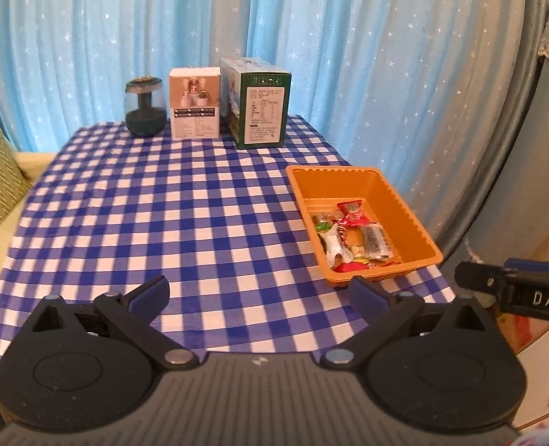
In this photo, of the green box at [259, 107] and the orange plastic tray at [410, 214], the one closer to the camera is the orange plastic tray.
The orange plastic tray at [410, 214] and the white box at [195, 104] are 56.5 centimeters apart.
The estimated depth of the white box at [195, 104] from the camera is 63.9 centimeters.
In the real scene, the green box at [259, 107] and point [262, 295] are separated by 44.5 centimeters, point to point.
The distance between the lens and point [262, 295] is 37.9 centimeters.
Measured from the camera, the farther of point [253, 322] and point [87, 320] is point [253, 322].
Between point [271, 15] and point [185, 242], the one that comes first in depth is point [185, 242].
